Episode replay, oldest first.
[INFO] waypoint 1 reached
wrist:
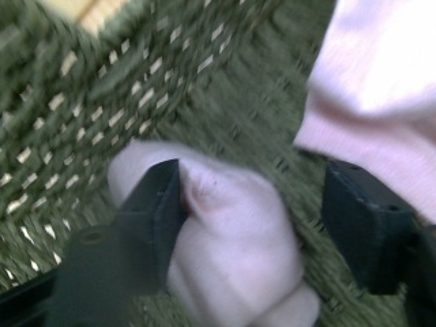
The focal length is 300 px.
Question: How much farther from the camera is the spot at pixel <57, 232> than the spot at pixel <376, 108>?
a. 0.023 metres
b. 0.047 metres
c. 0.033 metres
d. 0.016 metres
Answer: b

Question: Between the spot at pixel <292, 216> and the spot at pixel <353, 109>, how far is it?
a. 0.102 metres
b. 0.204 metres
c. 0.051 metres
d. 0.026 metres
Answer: c

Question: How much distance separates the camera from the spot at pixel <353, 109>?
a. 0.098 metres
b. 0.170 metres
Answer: a

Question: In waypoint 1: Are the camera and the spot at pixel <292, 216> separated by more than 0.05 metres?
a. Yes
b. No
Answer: a

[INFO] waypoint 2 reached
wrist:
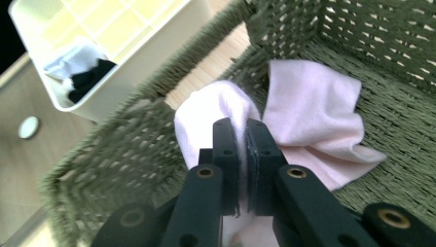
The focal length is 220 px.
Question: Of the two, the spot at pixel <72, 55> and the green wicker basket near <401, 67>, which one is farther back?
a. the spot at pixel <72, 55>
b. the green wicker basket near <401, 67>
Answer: a

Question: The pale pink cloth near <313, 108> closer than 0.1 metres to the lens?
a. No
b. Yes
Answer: a

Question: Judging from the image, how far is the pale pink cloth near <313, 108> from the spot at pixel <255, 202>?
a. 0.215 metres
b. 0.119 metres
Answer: b

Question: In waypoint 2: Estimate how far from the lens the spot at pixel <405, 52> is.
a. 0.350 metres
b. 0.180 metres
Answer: b

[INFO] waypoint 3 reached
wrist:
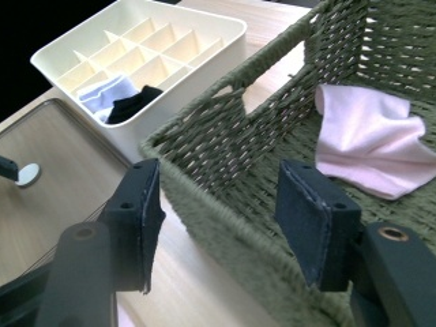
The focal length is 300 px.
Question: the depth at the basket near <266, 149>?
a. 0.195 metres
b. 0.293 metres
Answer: b

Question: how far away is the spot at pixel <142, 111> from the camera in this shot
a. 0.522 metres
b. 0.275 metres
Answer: b

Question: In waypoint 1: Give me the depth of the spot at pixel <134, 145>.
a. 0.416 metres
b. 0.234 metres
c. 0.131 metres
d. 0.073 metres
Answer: c

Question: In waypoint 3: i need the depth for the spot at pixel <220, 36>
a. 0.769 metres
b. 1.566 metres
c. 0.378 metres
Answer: c

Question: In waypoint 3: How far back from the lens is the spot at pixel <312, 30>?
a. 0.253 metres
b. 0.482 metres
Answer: a

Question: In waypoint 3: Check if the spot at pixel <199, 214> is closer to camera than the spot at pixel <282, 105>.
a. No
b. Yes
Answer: b

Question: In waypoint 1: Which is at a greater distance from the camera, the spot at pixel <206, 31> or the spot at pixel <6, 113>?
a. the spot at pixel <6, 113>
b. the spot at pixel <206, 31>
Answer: b

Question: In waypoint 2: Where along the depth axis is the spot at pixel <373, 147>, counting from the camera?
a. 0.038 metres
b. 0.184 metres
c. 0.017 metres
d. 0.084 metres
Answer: b

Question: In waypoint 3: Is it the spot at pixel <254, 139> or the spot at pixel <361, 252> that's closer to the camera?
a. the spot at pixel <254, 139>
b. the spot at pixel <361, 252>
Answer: b

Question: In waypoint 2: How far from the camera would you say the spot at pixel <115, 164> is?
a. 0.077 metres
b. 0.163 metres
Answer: b

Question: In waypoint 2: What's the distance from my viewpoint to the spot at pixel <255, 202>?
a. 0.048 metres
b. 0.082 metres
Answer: b

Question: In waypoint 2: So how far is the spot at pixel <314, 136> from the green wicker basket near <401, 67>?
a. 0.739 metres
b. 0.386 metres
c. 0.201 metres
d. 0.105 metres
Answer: d

